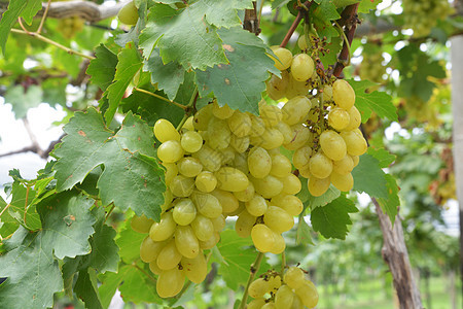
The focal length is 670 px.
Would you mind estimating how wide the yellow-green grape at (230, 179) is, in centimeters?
1.5 cm
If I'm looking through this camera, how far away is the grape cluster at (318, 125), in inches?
18.9 in
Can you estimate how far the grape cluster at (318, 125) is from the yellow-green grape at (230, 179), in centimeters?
8.2 cm
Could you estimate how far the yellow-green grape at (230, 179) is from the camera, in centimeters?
44.3 cm
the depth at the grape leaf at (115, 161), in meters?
0.438 m
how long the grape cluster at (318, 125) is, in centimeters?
10.8 cm
